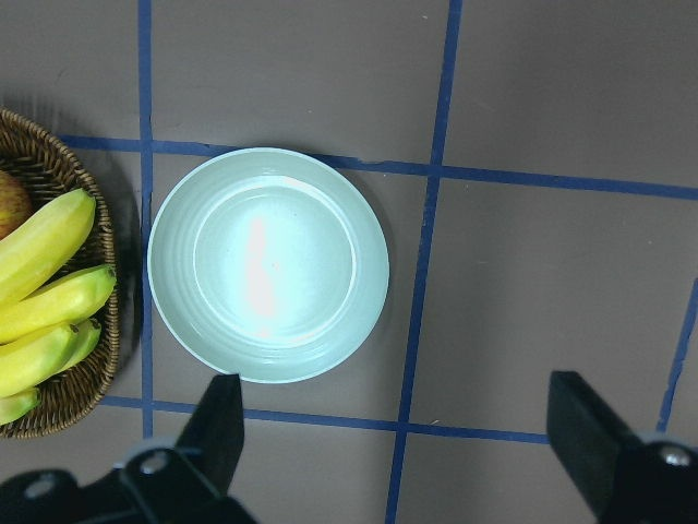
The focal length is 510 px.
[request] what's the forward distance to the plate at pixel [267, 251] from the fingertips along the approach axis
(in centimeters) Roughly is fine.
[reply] That'd be 27 cm.
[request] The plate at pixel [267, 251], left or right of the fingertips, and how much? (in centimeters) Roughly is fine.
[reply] Estimate: 9 cm left.
